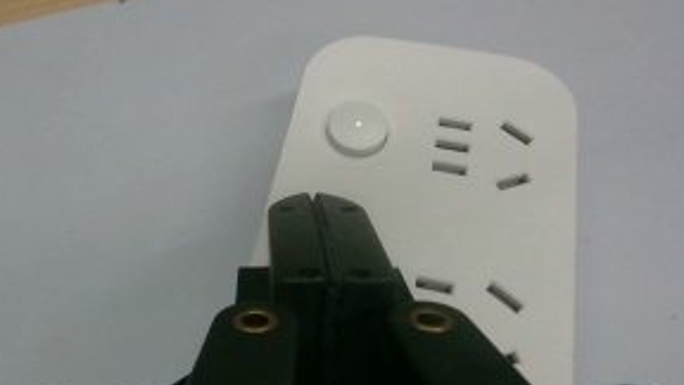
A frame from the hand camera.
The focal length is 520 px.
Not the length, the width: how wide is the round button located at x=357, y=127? 1.4 cm
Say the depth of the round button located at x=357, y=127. 12.1 cm
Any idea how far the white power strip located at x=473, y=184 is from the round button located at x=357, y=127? 3.0 cm
